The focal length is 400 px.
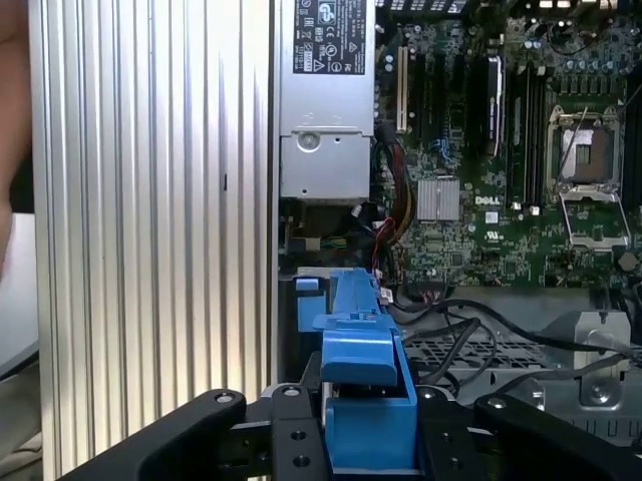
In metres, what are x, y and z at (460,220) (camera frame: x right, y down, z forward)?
(0.150, -0.027, 0.423)

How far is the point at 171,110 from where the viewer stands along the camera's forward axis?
1.427ft

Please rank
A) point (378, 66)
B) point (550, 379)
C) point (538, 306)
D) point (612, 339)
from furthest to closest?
1. point (538, 306)
2. point (378, 66)
3. point (612, 339)
4. point (550, 379)

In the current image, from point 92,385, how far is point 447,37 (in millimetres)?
544

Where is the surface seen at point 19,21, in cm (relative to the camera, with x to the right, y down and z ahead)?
(-33.5, -25.0, 43.9)

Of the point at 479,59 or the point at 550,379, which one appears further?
the point at 479,59

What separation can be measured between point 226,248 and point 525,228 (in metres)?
0.326

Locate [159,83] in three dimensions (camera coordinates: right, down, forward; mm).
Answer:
(-176, -178, 433)

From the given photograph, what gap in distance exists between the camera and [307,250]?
1.097 feet

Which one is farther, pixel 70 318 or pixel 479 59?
pixel 70 318

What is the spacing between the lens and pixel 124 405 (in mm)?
446

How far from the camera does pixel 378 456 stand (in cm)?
10.5

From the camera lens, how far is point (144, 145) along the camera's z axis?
0.435 metres

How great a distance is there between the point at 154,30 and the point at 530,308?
0.516 m

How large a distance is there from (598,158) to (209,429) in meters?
0.474

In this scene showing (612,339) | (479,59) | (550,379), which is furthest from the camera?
(479,59)

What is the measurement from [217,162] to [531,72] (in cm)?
34.3

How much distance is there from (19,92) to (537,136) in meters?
0.571

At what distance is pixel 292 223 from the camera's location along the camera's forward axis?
31.5 centimetres

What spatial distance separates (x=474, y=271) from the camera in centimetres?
42.6

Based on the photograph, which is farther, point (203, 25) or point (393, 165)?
point (203, 25)

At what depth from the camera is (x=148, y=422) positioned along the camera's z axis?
447 mm

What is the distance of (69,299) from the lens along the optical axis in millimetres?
443
